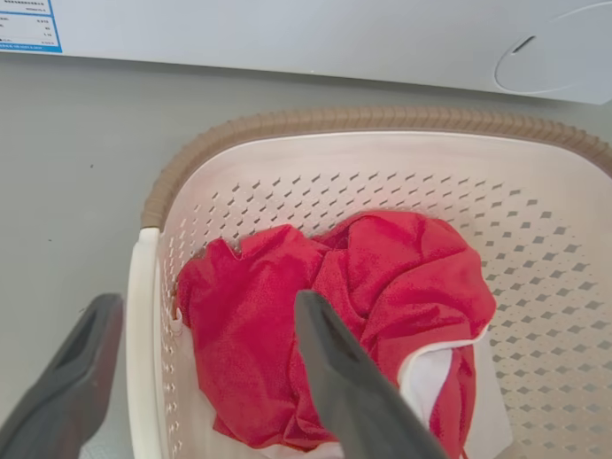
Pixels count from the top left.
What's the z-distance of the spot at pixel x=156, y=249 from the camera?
18.3 centimeters.
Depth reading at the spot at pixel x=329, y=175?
27.2 centimeters.
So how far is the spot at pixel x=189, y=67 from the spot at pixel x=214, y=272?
19.9 centimeters.
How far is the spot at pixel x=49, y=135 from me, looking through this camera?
32.8 centimeters.
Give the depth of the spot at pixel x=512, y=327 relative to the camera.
35.3 centimeters.
